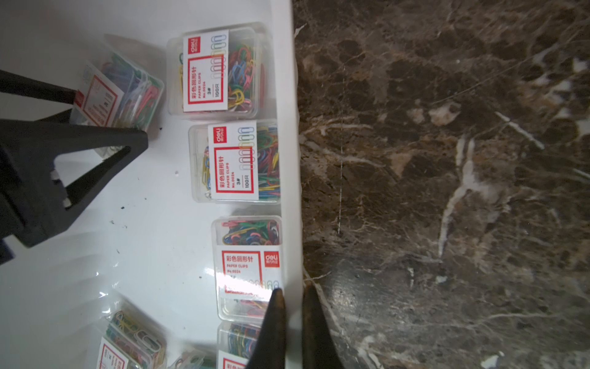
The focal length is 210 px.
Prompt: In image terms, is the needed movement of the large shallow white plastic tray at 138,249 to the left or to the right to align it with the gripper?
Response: Right

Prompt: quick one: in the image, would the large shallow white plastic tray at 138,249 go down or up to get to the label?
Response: Up

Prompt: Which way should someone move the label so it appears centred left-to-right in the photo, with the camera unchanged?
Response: Right

